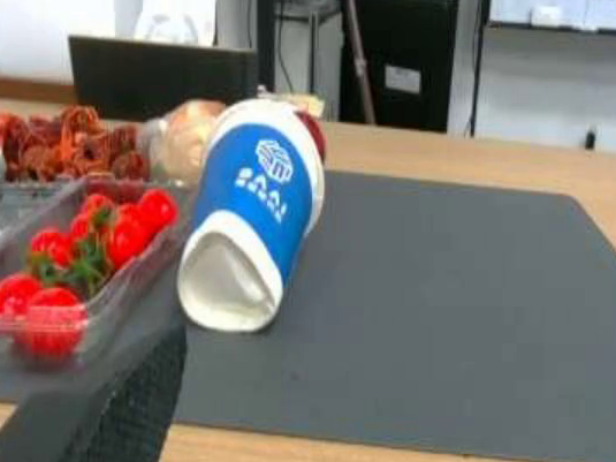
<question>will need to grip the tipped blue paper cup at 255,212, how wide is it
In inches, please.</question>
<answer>3</answer>
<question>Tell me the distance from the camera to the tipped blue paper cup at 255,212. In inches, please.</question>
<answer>13</answer>
